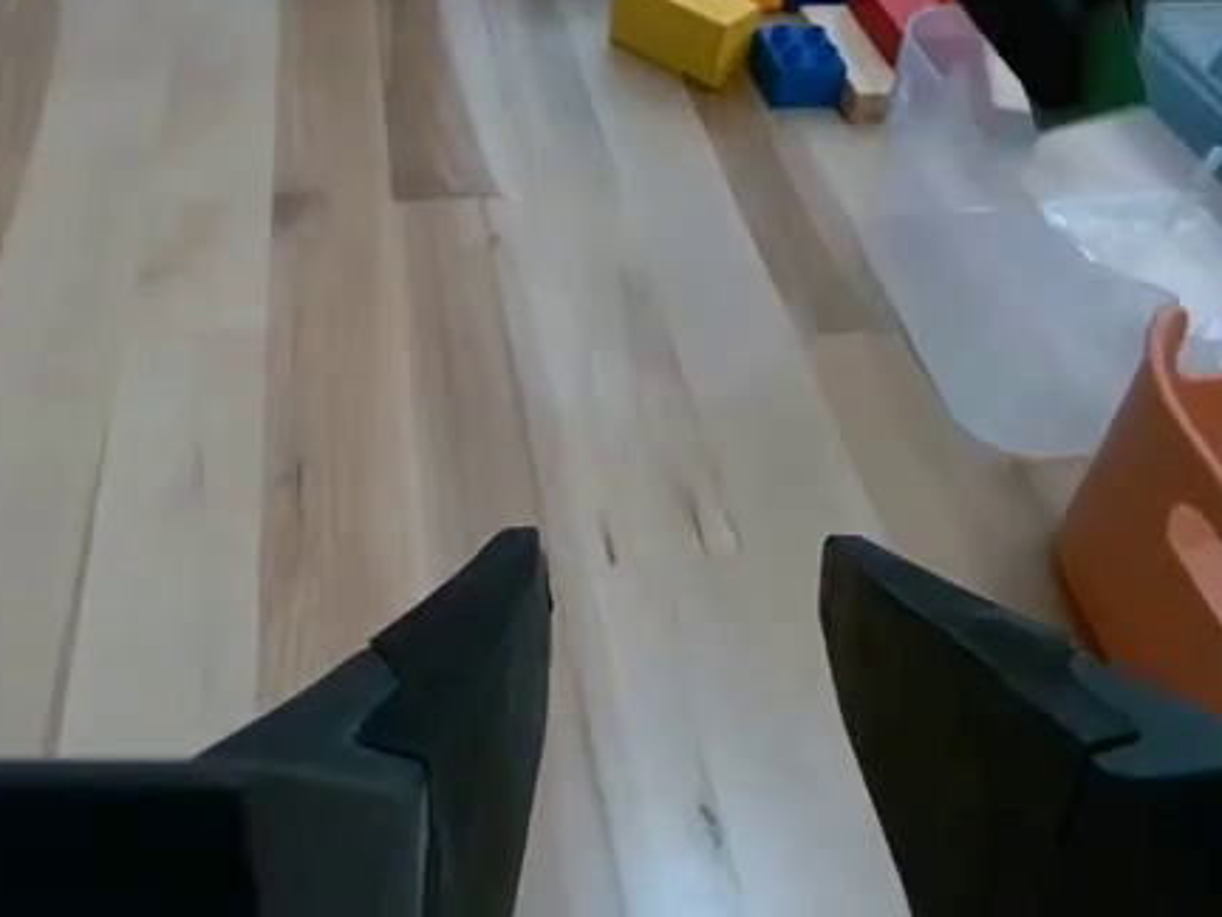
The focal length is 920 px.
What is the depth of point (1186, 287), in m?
0.353
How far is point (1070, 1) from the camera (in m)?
0.253
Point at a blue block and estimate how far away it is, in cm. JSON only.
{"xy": [796, 63], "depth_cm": 39.7}
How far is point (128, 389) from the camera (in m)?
0.275
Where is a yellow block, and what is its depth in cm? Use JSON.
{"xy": [683, 21], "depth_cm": 40.2}
